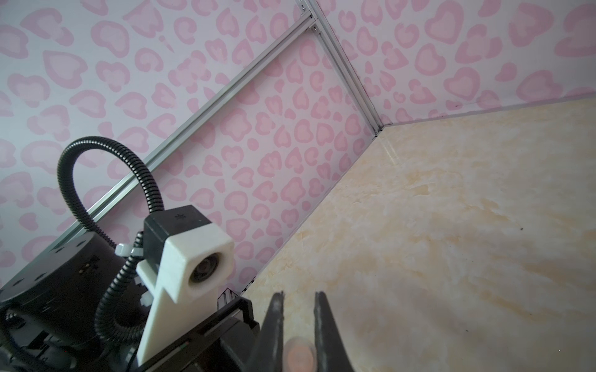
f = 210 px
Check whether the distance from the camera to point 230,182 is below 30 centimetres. No.
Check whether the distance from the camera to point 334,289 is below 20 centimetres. No.
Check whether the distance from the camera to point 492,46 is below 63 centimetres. Yes.
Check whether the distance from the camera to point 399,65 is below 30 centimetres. No.
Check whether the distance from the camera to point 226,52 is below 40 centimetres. No.
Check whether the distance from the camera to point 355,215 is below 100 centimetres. Yes.
